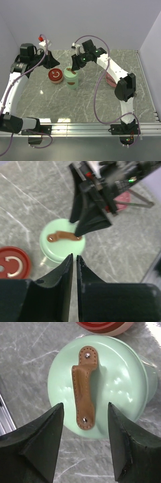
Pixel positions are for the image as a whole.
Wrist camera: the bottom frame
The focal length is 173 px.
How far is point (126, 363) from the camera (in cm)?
15.5
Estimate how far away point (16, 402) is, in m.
0.457
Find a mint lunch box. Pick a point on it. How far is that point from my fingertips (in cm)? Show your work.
Where the fingertips would meet: pixel (84, 407), depth ≈ 14.9 cm
Mint lunch box: pixel (123, 382), depth ≈ 15.7 cm
Ahead = object depth - fingertip depth = 15.7 - 14.9 = 0.8 cm
Right of the fingertips ≈ 3.4 cm
Down from the fingertips ≈ -2.1 cm
Total distance = sqrt(ahead^2 + right^2 + down^2) = sqrt(0.8^2 + 3.4^2 + (-2.1)^2) = 4.1 cm
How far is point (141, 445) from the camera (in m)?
0.061
